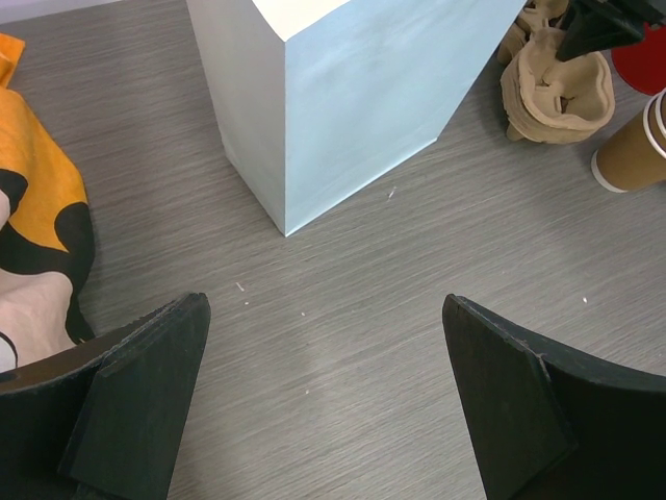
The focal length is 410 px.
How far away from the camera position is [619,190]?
0.48 m

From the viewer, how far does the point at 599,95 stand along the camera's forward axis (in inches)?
16.87

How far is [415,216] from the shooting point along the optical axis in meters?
0.44

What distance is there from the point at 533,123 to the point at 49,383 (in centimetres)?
46.1

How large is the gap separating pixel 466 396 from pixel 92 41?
53.3cm

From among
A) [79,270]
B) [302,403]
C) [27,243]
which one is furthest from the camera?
[302,403]

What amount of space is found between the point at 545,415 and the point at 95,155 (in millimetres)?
464

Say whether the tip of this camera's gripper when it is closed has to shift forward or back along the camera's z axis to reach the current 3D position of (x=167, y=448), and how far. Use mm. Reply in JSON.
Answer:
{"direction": "back", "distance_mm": 37}

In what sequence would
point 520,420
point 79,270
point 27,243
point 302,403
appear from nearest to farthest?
1. point 520,420
2. point 27,243
3. point 79,270
4. point 302,403

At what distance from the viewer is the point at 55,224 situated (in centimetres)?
32.6

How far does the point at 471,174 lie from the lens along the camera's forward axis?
0.47m

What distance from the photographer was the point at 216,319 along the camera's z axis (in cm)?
39.0

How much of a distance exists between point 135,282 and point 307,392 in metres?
0.19

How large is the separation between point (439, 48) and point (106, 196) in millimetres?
340

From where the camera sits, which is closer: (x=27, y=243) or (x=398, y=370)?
(x=27, y=243)

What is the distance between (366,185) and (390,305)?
13.2 centimetres

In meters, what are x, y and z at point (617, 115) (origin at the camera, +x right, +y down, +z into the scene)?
(0.361, -0.174, 0.514)

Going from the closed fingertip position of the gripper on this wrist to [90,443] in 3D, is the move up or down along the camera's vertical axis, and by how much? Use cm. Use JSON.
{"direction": "down", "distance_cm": 1.8}

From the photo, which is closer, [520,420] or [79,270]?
[520,420]

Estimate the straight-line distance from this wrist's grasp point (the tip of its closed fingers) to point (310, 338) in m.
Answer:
0.26

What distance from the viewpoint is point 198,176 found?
1.397 feet

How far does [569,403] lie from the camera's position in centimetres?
7.2

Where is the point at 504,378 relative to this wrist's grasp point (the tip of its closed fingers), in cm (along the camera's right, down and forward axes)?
(4.5, 1.2, -5.1)

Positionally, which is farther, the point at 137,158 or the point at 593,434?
the point at 137,158

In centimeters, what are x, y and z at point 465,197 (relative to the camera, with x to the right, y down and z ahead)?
(14.7, -6.1, 45.7)

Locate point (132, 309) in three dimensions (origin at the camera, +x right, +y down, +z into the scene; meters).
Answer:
(-0.190, 0.054, 0.383)

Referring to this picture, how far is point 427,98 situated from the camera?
335 millimetres
